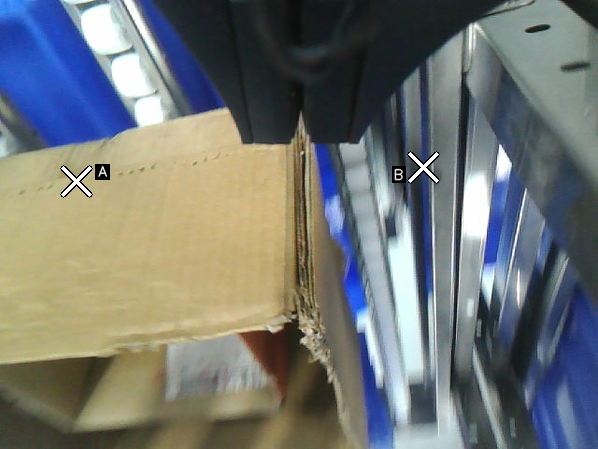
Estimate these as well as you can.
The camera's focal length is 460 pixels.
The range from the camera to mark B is 39.9 cm.
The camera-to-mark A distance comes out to 32.4 cm.
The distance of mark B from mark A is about 27.3 cm.
